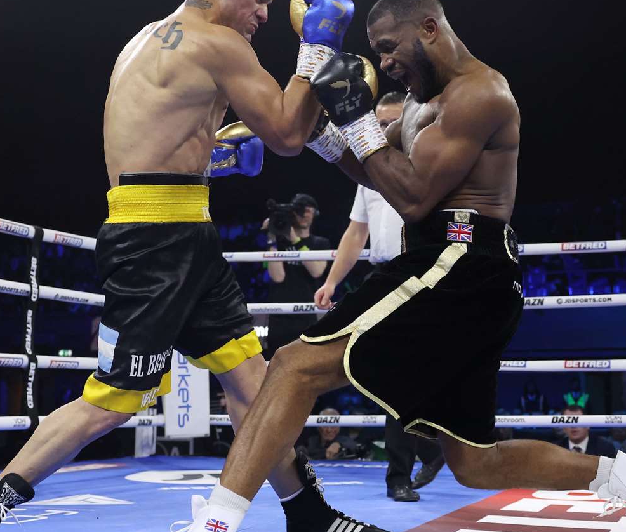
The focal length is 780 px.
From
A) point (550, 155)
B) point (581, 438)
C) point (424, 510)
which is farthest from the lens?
point (550, 155)

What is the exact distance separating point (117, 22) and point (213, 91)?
6317 mm

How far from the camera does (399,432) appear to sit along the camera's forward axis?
2990mm

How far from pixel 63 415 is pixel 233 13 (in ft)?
3.73

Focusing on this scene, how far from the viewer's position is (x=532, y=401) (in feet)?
30.7

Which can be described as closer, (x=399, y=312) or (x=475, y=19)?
(x=399, y=312)

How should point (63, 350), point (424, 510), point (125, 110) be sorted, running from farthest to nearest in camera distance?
point (63, 350)
point (424, 510)
point (125, 110)

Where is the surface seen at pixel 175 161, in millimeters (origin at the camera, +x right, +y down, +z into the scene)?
(-342, -260, 1932)

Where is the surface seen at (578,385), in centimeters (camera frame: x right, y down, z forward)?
(315, 141, 927)

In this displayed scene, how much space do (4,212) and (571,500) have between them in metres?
10.3

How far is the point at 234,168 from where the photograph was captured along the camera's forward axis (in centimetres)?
238

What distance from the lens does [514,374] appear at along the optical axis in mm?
10446

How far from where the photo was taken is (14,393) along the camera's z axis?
9402mm

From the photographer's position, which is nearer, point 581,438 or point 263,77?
point 263,77

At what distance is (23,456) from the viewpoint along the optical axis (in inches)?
72.4

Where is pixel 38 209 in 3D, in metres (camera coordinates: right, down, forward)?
(-4.09, -0.84, 11.55)

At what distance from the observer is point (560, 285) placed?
10.9 meters

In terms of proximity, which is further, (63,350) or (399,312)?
(63,350)

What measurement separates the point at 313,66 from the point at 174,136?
39 centimetres

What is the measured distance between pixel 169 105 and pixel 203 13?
34 centimetres

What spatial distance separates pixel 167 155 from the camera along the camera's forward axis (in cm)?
192

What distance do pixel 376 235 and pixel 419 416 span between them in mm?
1728

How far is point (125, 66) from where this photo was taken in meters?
2.00
